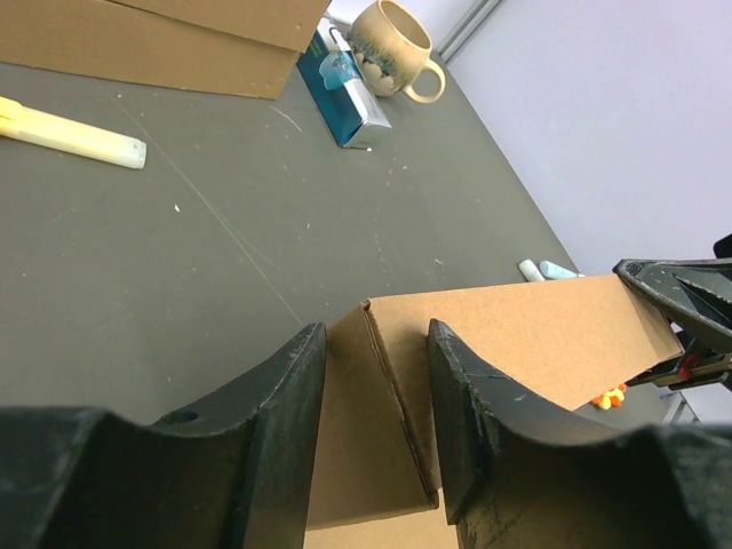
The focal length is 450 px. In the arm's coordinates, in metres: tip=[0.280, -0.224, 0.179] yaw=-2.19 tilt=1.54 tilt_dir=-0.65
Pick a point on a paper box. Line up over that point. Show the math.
Paper box: at (573, 337)
Where the gripper would land: (374, 332)
Offset right in the image ≈ 0.110 m
Offset up in the image ≈ 0.030 m
Image right, in the arm's axes = (cos(yaw), sin(yaw)) = (cos(-2.19), sin(-2.19)) = (-0.580, -0.814)
Image up, in the arm's axes = (-sin(yaw), cos(yaw)) = (0.814, -0.580)
Move = offset right × image right + offset up × image up = 0.110 × (-0.580, -0.814) + 0.030 × (0.814, -0.580) = (-0.039, -0.107) m
Goal = tip + move = (0.280, -0.224) + (-0.039, -0.107) = (0.241, -0.331) m
Distance to move = √((-0.039)² + (-0.107)²) = 0.114 m
Lined up to begin with (within 0.02 m)? 0.114 ≥ 0.02, so no
